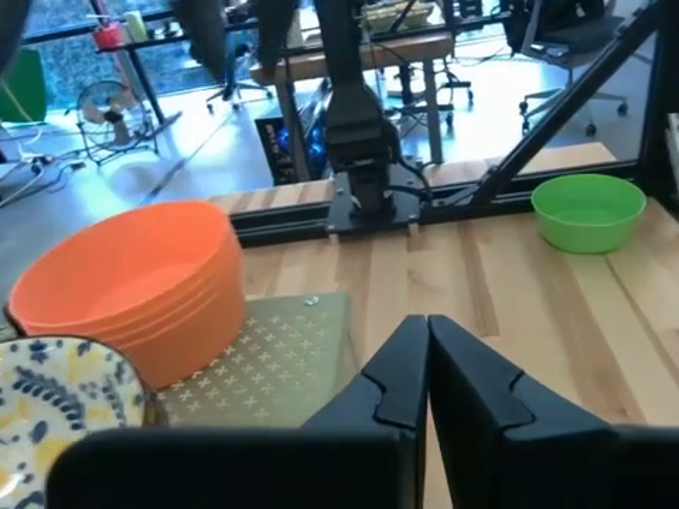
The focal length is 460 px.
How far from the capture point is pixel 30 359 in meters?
0.20

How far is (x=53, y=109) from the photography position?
180.13 inches

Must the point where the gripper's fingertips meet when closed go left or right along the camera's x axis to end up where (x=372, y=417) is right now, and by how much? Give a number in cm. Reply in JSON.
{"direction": "left", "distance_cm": 1.7}

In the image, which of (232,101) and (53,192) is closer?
(53,192)

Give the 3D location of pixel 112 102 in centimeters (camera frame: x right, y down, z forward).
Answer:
(-197.1, -133.0, 421.9)

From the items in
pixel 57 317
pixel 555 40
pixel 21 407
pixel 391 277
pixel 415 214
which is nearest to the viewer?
pixel 21 407

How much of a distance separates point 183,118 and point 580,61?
3.68m

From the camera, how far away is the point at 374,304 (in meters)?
0.50

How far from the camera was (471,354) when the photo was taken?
0.08 m

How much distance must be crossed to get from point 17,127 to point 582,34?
4837 millimetres

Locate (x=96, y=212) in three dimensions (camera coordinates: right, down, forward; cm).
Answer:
(-159.6, -27.6, 320.3)

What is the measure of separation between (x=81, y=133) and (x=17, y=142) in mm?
717

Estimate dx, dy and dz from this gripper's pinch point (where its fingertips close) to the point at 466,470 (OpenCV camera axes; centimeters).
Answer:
(-0.1, 1.5, -3.6)

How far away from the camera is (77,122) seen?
14.318 ft

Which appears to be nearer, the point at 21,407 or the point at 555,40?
the point at 21,407

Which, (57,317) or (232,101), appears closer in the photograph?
(57,317)

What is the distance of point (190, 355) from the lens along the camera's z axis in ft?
0.85

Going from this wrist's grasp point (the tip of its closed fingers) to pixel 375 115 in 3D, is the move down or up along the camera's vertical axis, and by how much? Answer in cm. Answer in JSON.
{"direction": "up", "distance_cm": 18.1}

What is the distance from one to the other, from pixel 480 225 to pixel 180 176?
126.06 inches

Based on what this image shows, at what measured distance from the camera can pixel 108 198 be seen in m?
3.39

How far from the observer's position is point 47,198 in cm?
365.1

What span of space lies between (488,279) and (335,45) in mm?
308

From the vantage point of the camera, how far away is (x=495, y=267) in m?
0.50

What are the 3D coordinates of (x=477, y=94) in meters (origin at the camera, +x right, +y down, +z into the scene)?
(1.114, -1.294, 3.601)

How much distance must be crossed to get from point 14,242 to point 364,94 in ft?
10.73

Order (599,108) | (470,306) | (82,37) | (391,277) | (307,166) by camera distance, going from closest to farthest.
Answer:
(470,306) < (391,277) < (307,166) < (599,108) < (82,37)

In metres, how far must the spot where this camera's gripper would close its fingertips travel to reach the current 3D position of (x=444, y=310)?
0.37
